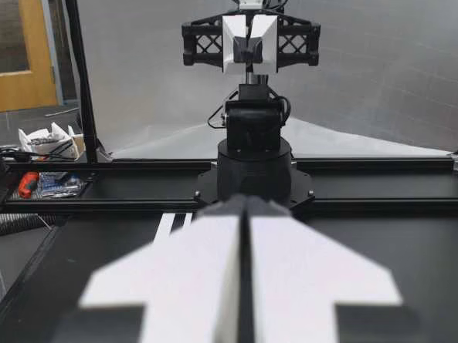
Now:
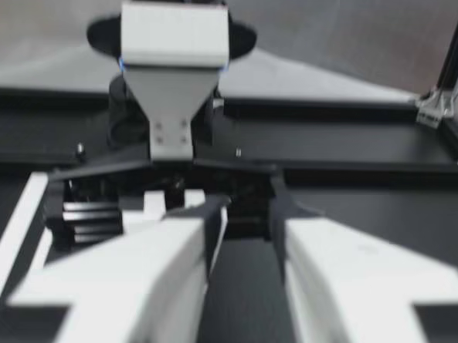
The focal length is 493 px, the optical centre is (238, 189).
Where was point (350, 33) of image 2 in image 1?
[392, 108]
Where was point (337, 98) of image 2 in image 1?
[386, 157]
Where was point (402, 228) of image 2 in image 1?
[442, 237]
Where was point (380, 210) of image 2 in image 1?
[424, 226]
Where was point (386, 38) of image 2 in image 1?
[422, 110]
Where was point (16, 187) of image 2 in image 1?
[155, 220]
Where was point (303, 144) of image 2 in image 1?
[361, 188]
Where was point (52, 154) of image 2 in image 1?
[177, 200]
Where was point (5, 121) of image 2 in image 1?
[140, 183]
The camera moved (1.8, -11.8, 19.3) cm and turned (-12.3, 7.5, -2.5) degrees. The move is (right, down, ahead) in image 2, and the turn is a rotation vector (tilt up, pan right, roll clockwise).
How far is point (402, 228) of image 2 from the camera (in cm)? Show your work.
Match in image 1: (442, 237)
Lens distortion: small
With the camera's turn undone = (442, 237) rotated by (12.3, -7.5, 2.5) degrees = (370, 138)
Disparity in y = 138 - 228 = -90 px
Pixels from centre = 138 - 189 = -51 px
Depth = (focal length · move down - pixels from centre · move ahead) / disparity = (493 · (-11.8) - (-51) · 19.3) / (-90) = (-5817.4 - (-984.3)) / (-90) = -4833.1 / (-90) = 53.7 cm
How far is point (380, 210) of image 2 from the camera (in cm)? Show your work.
Match in image 1: (424, 226)
Lens distortion: small
With the camera's turn undone = (424, 226) rotated by (12.3, -7.5, 2.5) degrees = (355, 127)
Disparity in y = 127 - 210 = -83 px
Pixels from centre = 127 - 189 = -62 px
Depth = (focal length · move down - pixels from centre · move ahead) / disparity = (493 · (-11.8) - (-62) · 19.3) / (-83) = (-5817.4 - (-1196.6)) / (-83) = -4620.8 / (-83) = 55.7 cm
